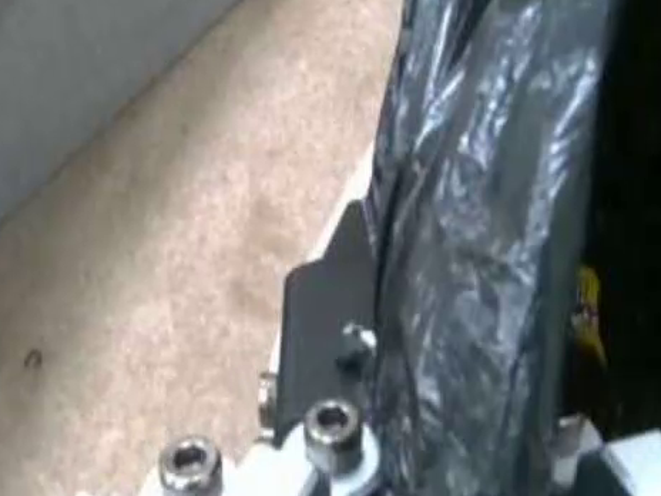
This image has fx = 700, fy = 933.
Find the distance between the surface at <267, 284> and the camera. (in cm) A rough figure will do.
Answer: 55 cm
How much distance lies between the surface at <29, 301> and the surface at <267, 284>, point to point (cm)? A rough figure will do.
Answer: 21 cm
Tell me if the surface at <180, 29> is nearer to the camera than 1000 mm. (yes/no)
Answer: yes
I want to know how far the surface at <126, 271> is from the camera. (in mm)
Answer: 583 mm
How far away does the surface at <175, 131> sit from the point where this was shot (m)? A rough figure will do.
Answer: 0.66 m
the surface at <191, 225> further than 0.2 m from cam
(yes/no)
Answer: yes
